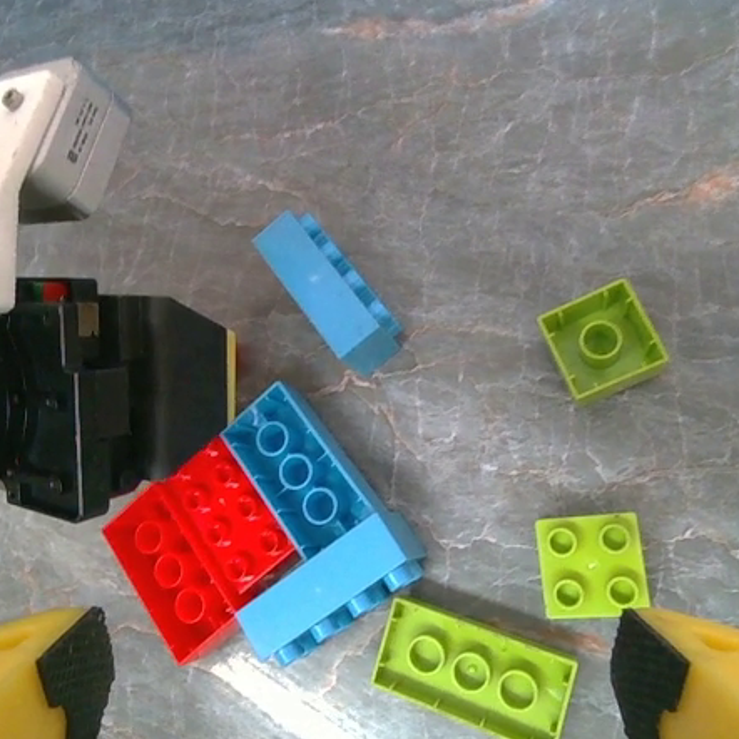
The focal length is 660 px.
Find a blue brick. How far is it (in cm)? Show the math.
Position in the image: (375, 560)
Endpoints: (251, 643), (412, 535)
Size in the image = sqrt((412 - 251)**2 + (643 - 535)**2) = 194 px
Physical size ~ 6.7 cm
Distance = focal length * physical size / size in the image = 660 * 6.7 / 194 = 22.8 cm
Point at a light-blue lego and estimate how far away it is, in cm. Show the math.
Position in the image: (338, 301)
Endpoints: (274, 220), (385, 362)
Size in the image = sqrt((385 - 274)**2 + (362 - 220)**2) = 180 px
Physical size ~ 7.0 cm
Distance = focal length * physical size / size in the image = 660 * 7.0 / 180 = 25.7 cm
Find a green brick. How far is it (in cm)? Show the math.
Position in the image: (509, 686)
Endpoints: (382, 644), (566, 710)
Size in the image = sqrt((566 - 382)**2 + (710 - 644)**2) = 195 px
Physical size ~ 6.4 cm
Distance = focal length * physical size / size in the image = 660 * 6.4 / 195 = 21.7 cm
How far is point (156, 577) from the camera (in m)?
0.252
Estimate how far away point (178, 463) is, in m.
0.211
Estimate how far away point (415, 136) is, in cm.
27.8
